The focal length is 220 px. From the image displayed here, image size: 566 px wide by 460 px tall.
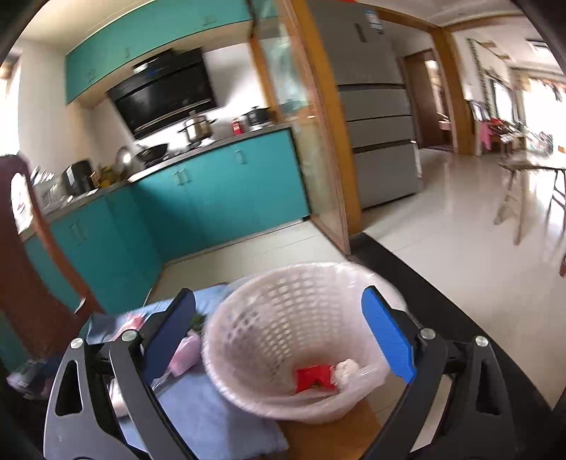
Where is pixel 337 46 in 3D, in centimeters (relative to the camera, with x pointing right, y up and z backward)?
(41.1, 132.0, -111.2)

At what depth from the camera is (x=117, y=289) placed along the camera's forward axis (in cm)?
92.3

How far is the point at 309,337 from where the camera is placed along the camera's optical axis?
0.445m

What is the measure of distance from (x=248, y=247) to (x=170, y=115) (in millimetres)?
1367

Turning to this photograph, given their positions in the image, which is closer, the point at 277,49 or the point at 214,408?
the point at 214,408

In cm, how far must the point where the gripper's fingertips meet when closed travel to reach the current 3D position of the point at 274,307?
30.3

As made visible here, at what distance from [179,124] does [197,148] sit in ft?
1.795

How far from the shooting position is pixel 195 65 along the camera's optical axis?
130.4cm

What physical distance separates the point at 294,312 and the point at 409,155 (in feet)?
5.600

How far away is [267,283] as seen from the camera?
0.392 meters

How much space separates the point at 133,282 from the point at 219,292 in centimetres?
103.9

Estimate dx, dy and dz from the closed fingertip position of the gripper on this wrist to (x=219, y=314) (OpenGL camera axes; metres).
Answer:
(-0.099, -0.099, -0.194)

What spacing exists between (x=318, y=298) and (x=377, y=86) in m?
1.652

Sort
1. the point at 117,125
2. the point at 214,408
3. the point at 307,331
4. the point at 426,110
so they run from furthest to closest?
1. the point at 426,110
2. the point at 117,125
3. the point at 307,331
4. the point at 214,408

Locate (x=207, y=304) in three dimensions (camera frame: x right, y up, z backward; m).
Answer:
(-0.152, -0.156, -0.417)

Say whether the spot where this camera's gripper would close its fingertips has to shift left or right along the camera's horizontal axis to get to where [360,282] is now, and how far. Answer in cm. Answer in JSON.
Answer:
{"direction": "right", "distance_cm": 13.4}

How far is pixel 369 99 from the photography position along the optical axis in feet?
4.279

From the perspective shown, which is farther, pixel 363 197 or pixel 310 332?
pixel 363 197

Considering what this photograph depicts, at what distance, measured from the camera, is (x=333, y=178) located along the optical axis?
1.015m

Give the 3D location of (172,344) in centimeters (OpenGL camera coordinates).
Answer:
(-4.9, -5.2, -8.1)

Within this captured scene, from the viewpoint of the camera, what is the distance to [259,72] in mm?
1644

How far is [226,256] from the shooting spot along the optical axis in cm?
155.9

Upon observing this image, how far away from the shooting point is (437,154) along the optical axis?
9.186ft

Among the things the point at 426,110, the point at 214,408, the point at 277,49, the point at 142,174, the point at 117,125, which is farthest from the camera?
the point at 426,110

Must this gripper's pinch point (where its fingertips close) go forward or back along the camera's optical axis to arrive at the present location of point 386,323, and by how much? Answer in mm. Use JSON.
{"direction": "back", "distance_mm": 47}

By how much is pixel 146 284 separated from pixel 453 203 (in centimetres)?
238.6

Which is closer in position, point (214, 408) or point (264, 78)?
point (214, 408)
